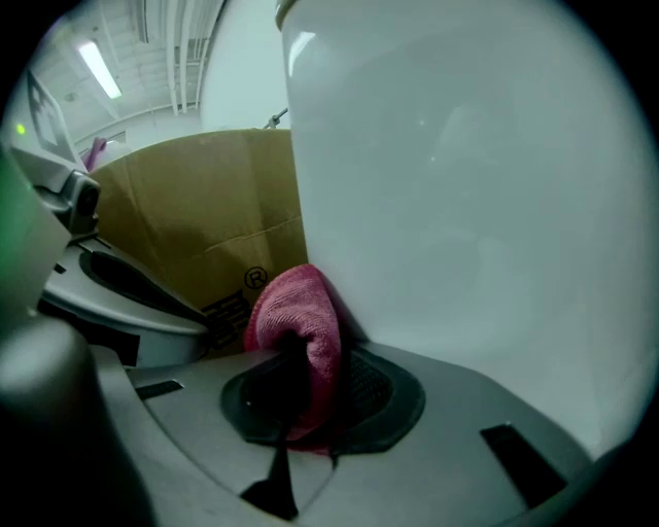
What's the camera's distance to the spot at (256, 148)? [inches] 5.8 in
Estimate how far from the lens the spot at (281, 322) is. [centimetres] 8.7 cm
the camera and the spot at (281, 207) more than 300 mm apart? no
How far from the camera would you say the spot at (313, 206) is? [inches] 3.4 in
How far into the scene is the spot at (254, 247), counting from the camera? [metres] 0.192 m
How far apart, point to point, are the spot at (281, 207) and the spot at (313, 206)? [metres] 0.129 m
